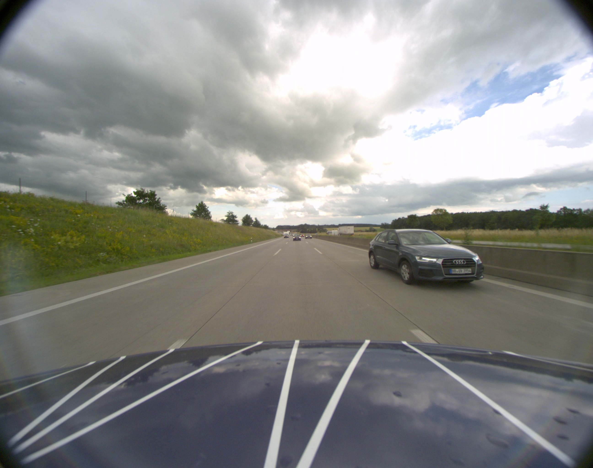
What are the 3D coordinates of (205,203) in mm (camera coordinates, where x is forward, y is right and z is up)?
(59394, -26290, 9408)

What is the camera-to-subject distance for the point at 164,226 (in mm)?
25821

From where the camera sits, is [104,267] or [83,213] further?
[83,213]

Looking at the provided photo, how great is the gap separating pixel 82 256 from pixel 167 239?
380 inches

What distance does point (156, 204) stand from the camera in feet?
131

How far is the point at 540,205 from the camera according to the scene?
107 feet

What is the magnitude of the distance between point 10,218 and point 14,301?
11.6 metres

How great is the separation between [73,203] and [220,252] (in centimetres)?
1391

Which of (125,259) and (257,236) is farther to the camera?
(257,236)

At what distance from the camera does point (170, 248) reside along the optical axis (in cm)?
2070

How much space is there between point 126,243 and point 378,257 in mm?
18882

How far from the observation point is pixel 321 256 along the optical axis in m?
14.3

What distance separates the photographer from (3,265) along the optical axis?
9.13m

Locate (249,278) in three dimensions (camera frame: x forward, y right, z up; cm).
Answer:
(804, -188, -162)

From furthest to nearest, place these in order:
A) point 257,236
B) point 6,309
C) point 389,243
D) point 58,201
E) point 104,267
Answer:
point 257,236
point 58,201
point 104,267
point 389,243
point 6,309

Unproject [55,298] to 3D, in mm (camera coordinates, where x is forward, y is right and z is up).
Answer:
(6083, -7059, -1813)

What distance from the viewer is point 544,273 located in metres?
5.25

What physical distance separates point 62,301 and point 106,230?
14.8 meters

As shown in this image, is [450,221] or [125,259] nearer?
[125,259]

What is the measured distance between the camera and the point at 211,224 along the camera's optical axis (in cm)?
4604

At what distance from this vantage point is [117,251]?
1486cm

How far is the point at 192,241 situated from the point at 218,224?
1072 inches

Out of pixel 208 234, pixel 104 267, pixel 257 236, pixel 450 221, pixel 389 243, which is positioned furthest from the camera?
pixel 257 236
